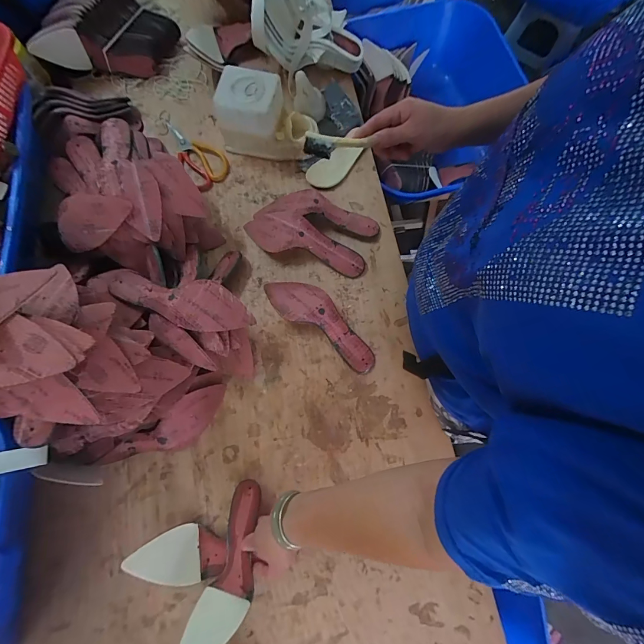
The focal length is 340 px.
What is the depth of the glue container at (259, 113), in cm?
70.9
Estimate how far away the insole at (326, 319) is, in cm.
64.9
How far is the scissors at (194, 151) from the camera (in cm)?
74.4
